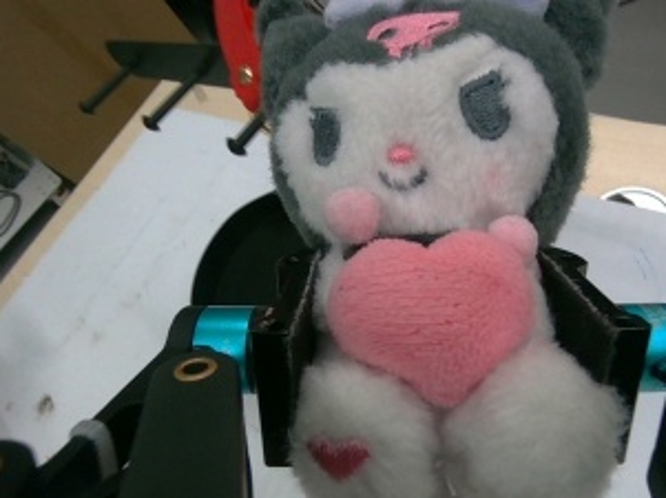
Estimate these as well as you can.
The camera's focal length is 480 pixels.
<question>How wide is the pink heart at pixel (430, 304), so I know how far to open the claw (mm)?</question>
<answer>29 mm</answer>
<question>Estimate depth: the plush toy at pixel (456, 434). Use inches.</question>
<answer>2.8 in</answer>
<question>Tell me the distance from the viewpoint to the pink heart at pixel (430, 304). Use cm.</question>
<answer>7.1 cm</answer>
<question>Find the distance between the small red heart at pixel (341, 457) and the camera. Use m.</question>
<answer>0.071 m</answer>
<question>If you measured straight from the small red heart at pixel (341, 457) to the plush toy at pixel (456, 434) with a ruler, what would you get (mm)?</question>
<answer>17 mm</answer>
